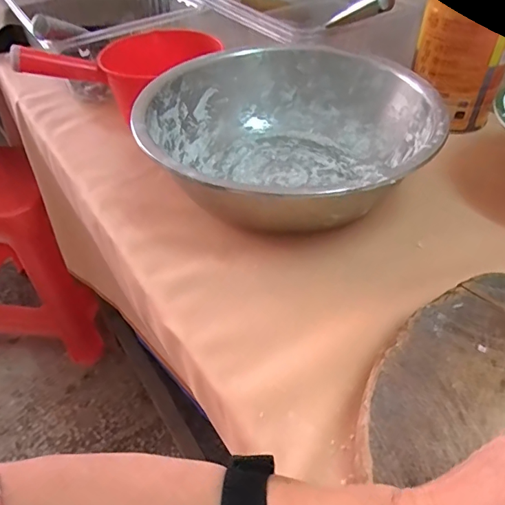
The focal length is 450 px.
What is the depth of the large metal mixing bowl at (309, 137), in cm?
54.2
